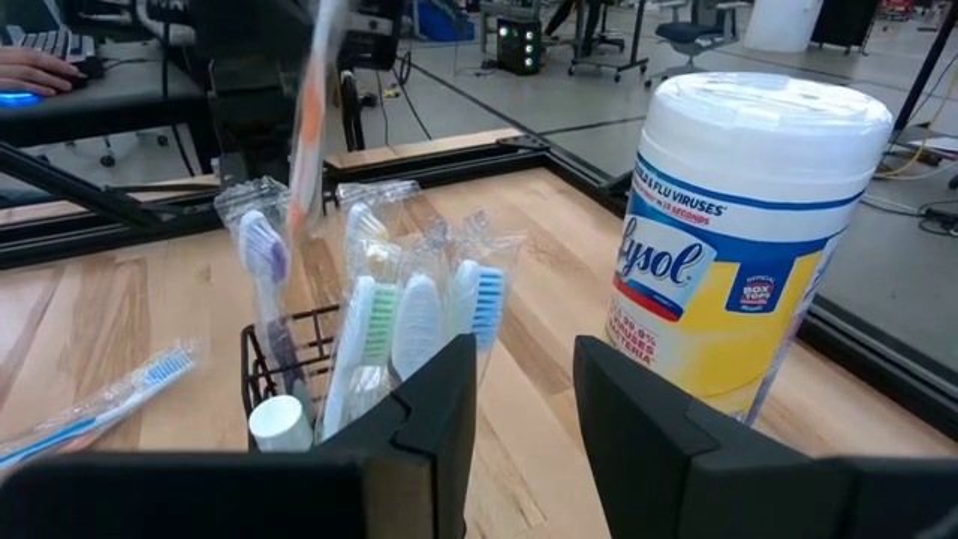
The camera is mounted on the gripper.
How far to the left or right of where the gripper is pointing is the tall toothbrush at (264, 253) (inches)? Left: 3.7 inches.
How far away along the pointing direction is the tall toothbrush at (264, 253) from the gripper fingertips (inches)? About 3.3 inches.
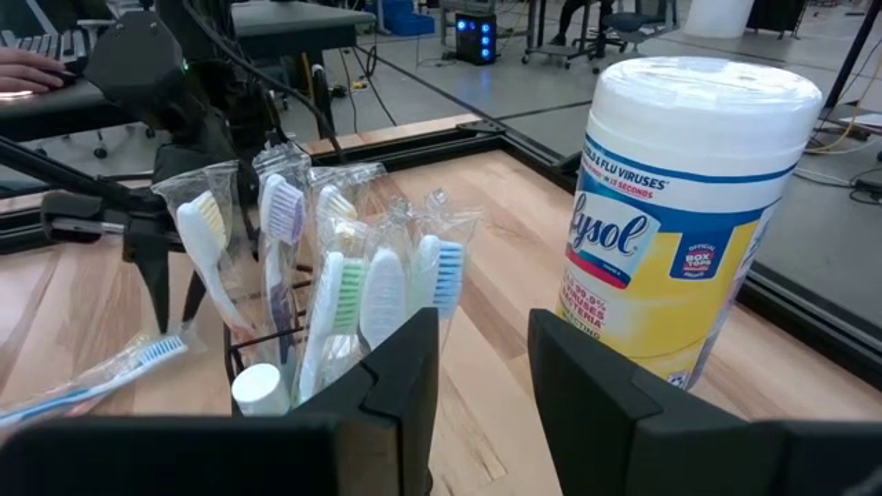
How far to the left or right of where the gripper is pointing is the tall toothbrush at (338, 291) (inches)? Left: 1.8 inches.
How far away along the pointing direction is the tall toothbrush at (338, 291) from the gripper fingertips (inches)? About 1.6 inches.
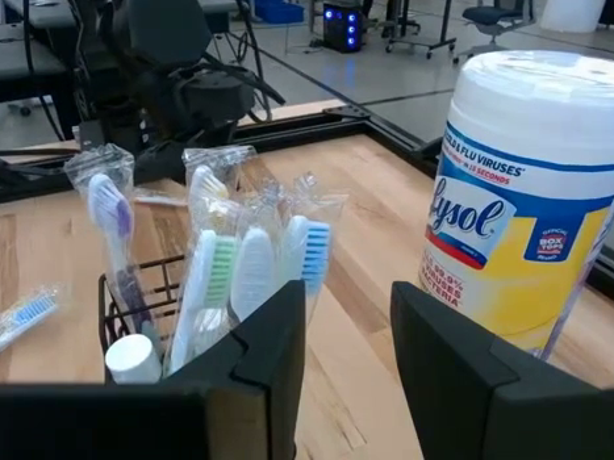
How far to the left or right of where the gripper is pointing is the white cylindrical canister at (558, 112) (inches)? Right: 4.3 inches.
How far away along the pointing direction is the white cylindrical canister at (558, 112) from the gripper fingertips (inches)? About 4.4 inches.
